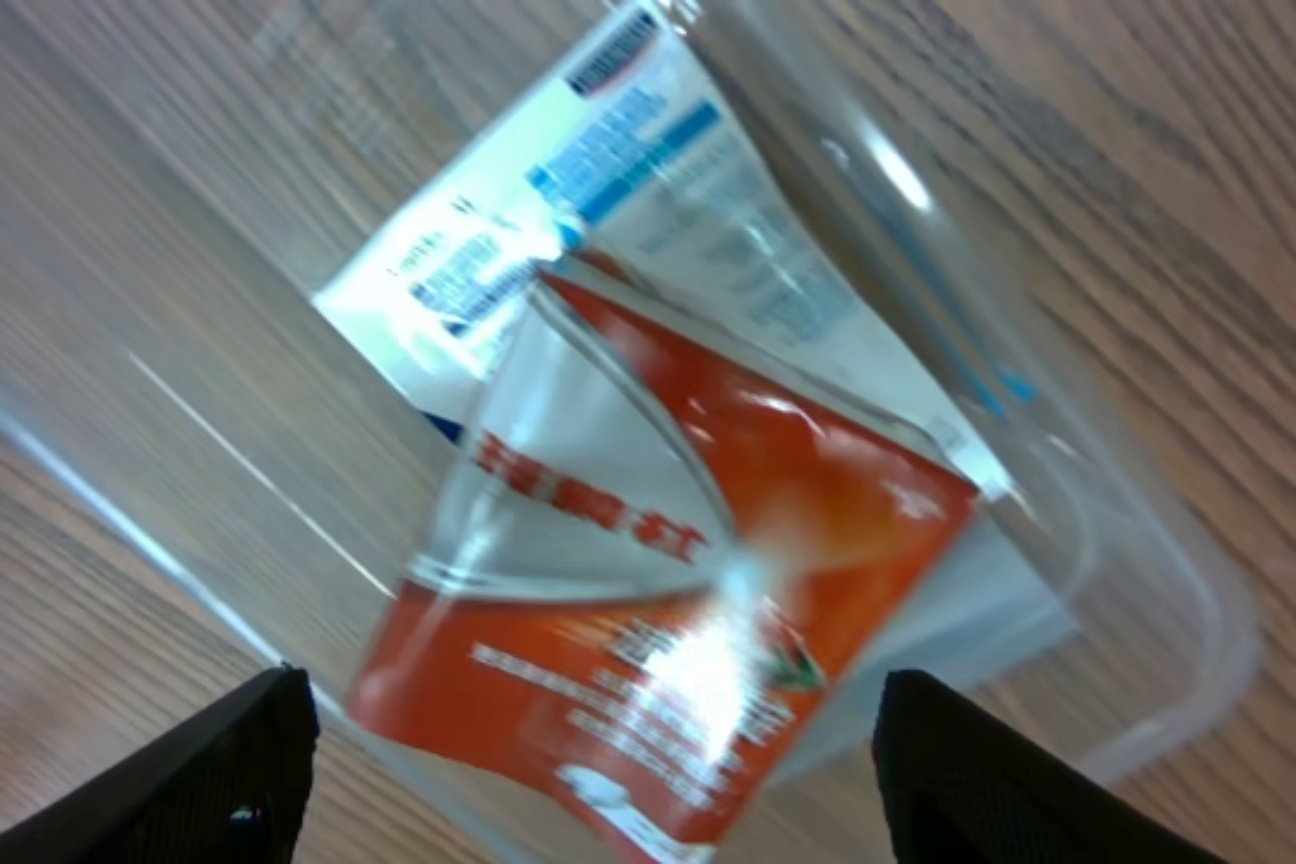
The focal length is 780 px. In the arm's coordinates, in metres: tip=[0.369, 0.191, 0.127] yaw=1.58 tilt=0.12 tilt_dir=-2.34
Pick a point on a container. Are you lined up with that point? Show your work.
Container: at (118, 171)
Where the gripper would land: (625, 392)
Error right in the picture ≈ -0.141 m
Error up in the picture ≈ 0.058 m
Picture right, in the arm's axes = (cos(yaw), sin(yaw)) = (cos(1.58), sin(1.58)) = (-0.009, 1.000)
Picture up, in the arm's axes = (-sin(yaw), cos(yaw)) = (-1.000, -0.009)
Move = error right × picture right + error up × picture up = -0.141 × (-0.009, 1.000) + 0.058 × (-1.000, -0.009) = (-0.057, -0.142) m
Goal = tip + move = (0.369, 0.191) + (-0.057, -0.142) = (0.312, 0.049) m
Distance to move = √((-0.057)² + (-0.142)²) = 0.153 m
Lined up (within 0.02 m)? 0.153 ≥ 0.02, so no
